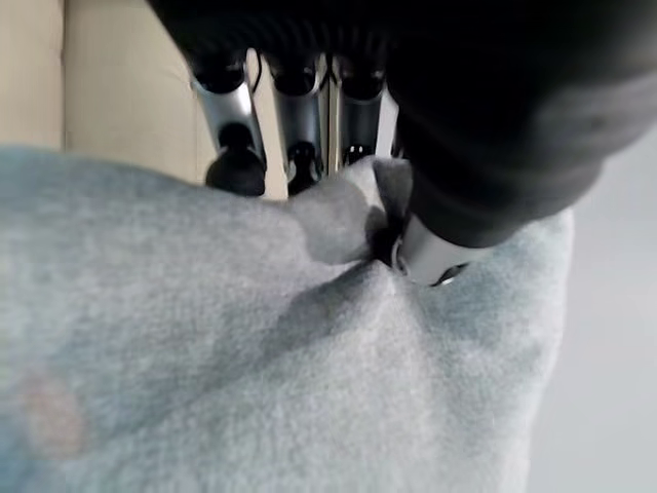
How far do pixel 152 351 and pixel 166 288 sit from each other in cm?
1.6

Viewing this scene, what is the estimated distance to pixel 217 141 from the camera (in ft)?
0.40

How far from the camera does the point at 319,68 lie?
141mm

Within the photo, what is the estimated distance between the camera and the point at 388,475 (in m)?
0.09

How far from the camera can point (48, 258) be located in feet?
0.23

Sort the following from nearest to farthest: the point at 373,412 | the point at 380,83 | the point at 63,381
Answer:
1. the point at 63,381
2. the point at 373,412
3. the point at 380,83

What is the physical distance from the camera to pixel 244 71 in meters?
0.11

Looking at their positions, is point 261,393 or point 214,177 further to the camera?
point 214,177

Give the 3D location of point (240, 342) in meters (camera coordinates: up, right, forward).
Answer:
(-0.020, -0.025, 0.085)

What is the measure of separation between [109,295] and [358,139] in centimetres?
11.4

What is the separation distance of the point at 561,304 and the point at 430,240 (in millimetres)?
68

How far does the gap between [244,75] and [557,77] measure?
0.10 meters

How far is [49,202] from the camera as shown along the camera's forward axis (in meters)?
0.07

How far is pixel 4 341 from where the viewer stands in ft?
0.21

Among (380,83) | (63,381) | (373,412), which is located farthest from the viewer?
(380,83)

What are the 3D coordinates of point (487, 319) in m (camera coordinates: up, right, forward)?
(-0.018, 0.049, 0.105)

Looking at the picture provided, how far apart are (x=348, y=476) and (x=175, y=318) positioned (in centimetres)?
6.0

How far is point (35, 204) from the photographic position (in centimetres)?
7.1

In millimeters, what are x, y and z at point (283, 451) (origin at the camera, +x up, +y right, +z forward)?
(-45, -12, 78)

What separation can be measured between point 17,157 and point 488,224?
10.5 centimetres

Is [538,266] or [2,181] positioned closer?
[2,181]

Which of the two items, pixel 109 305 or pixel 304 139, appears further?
pixel 304 139

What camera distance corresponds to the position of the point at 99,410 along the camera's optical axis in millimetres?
67
